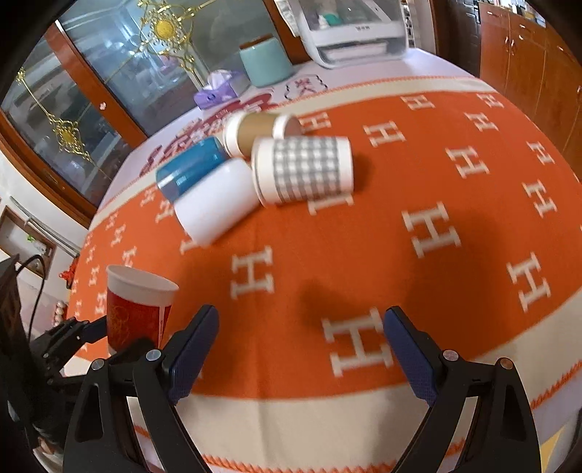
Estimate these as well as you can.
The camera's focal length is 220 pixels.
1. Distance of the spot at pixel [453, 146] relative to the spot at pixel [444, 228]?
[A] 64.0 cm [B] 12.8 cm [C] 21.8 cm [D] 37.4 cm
B
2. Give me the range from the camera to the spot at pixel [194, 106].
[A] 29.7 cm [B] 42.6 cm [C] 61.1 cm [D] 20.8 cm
C
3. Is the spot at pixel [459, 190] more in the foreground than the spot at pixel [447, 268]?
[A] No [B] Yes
A
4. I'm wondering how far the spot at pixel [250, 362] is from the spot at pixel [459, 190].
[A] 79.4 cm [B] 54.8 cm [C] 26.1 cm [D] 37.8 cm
C
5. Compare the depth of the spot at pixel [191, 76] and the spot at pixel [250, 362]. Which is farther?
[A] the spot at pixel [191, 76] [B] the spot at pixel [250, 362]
A
